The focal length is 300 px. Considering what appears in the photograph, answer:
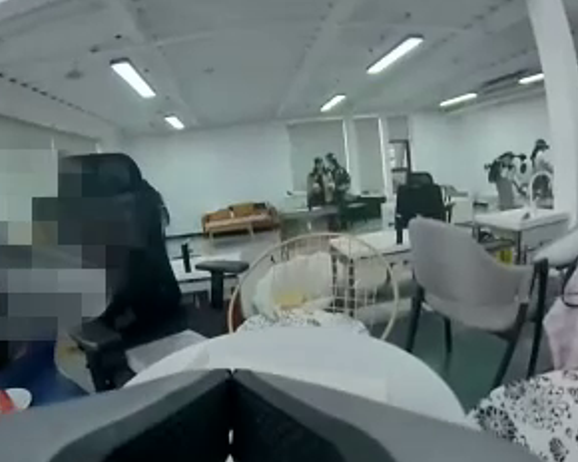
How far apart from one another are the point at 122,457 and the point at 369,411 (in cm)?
6.6

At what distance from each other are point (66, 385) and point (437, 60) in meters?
5.665

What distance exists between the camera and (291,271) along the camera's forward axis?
100.26 inches

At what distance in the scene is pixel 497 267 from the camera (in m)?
0.849

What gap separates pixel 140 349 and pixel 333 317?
64.1 cm

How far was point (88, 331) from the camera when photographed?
0.662m

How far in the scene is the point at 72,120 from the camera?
4056 millimetres

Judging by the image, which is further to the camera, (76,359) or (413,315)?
(413,315)

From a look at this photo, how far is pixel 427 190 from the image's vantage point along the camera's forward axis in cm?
339.6

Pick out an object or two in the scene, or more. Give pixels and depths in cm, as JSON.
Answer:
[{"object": "table", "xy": [307, 351], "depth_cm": 52.8}]

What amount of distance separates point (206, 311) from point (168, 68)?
11.653 ft

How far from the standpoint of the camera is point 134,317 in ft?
3.436

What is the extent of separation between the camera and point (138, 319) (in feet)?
3.473

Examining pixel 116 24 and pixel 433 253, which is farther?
pixel 116 24

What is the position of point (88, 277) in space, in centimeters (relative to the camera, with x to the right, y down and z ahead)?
(-10.3, 2.5, 13.4)

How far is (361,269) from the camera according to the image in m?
1.846

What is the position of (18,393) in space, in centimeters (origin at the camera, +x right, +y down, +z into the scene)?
(-80.6, 51.5, 63.4)
